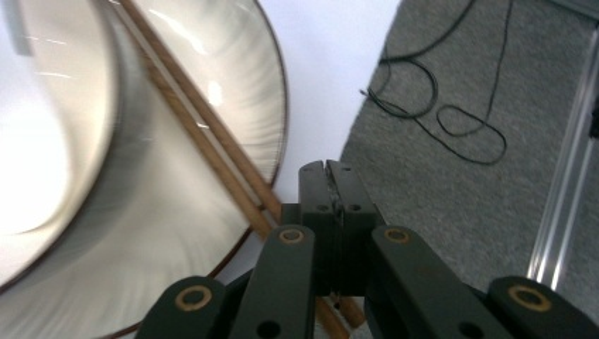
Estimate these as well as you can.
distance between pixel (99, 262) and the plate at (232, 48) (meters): 0.112
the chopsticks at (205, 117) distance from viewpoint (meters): 0.130
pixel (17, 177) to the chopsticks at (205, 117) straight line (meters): 0.074
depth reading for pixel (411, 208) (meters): 0.816
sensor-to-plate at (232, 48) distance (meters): 0.145
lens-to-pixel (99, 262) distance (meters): 0.132
